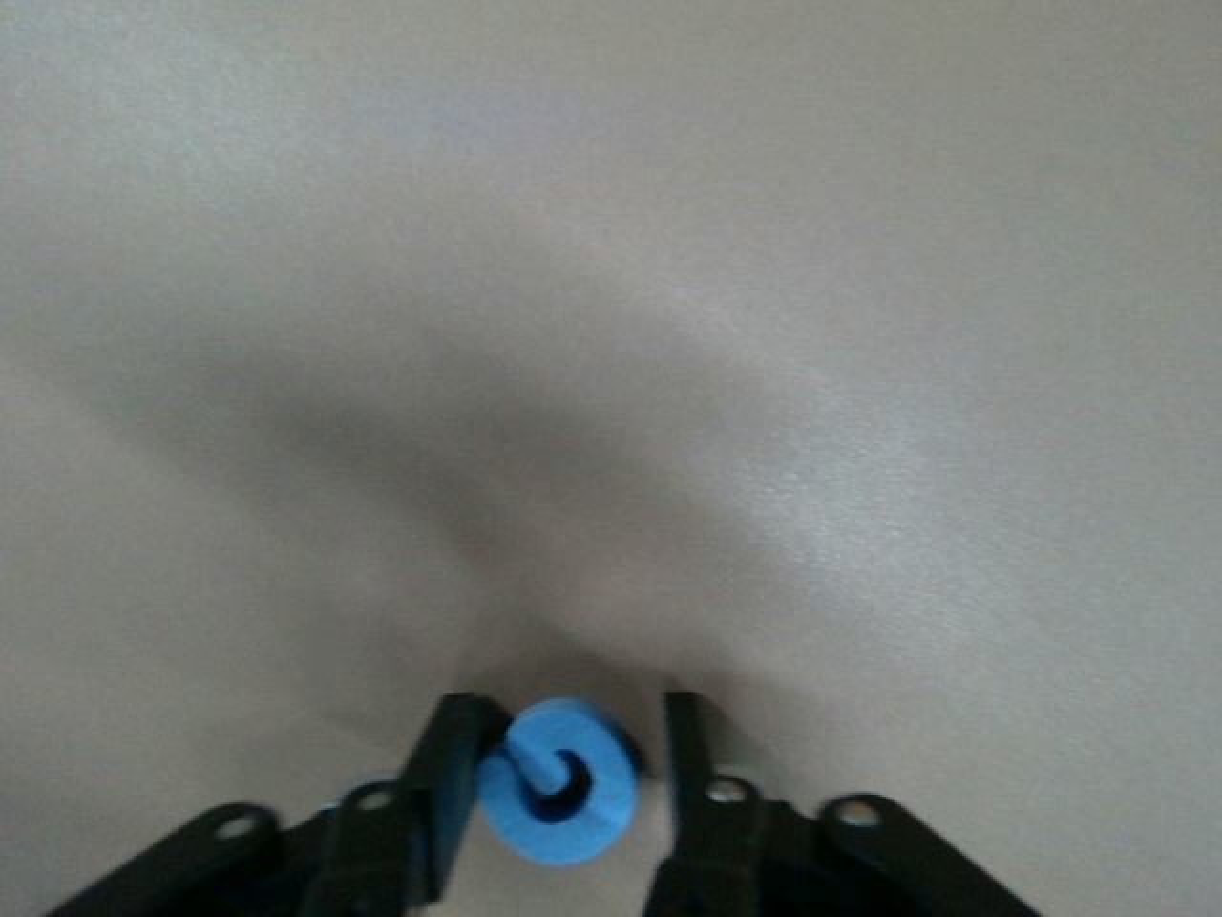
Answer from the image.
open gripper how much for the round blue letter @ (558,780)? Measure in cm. 2.8 centimeters.
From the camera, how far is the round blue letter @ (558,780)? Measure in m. 0.145 meters.
